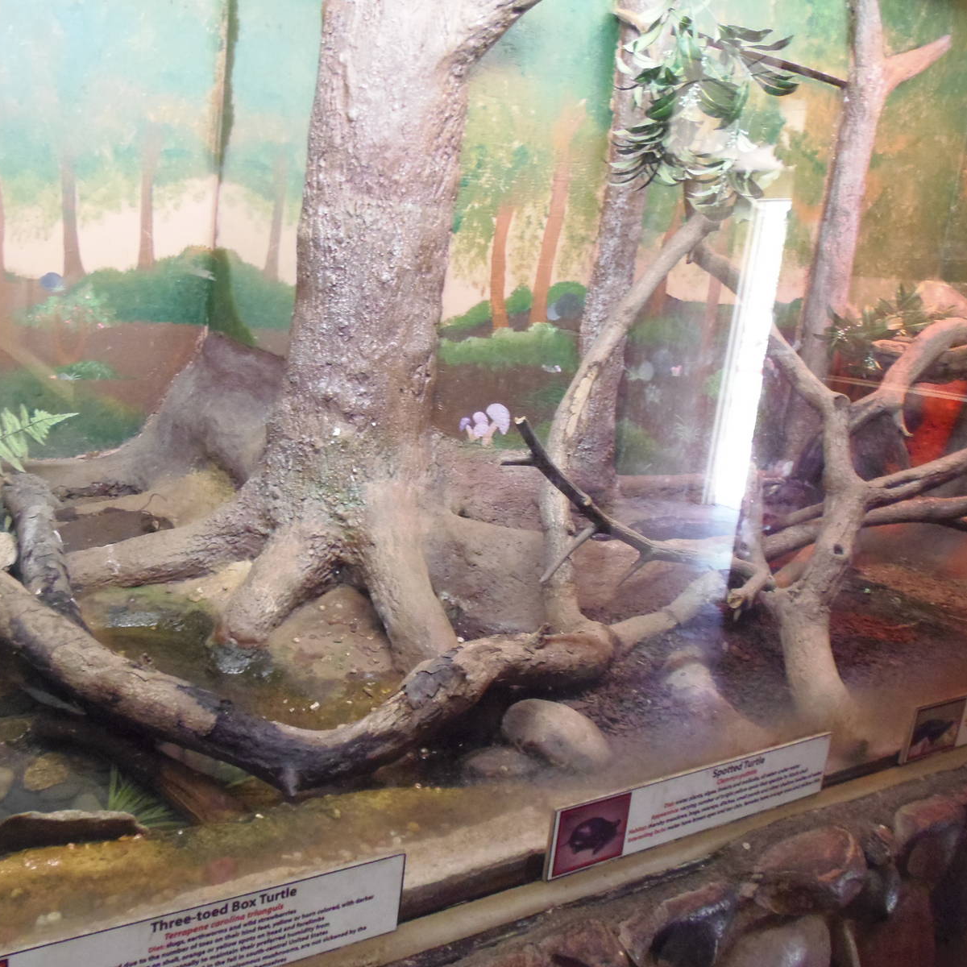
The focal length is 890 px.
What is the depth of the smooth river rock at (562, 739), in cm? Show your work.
Opposite edges: (506, 710), (610, 758)
True span ≈ 14.7 cm
Span in the image = √((610 − 506)² + (758 − 710)²) = 115 px
Depth = focal length × true span ÷ span in the image = 890 × 14.7 ÷ 115 = 113.8 cm
